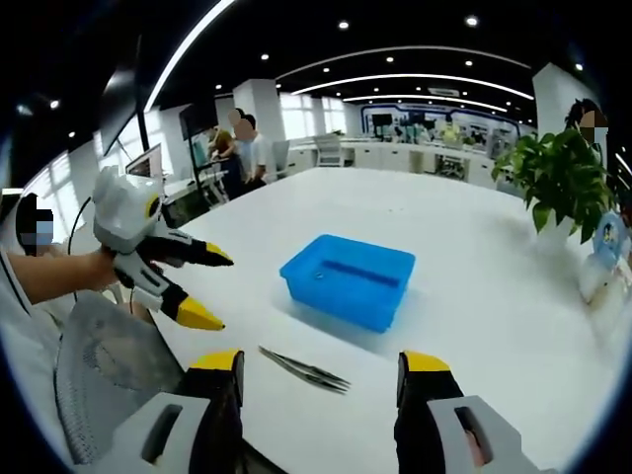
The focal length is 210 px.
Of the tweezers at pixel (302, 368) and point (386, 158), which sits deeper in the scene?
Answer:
Point (386, 158) is more distant.
